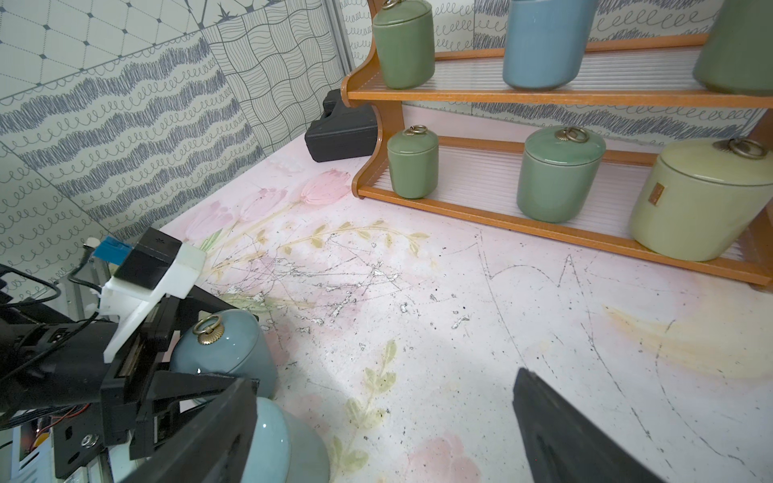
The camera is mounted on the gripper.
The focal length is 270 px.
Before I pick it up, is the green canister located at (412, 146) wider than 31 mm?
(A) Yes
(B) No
(A) Yes
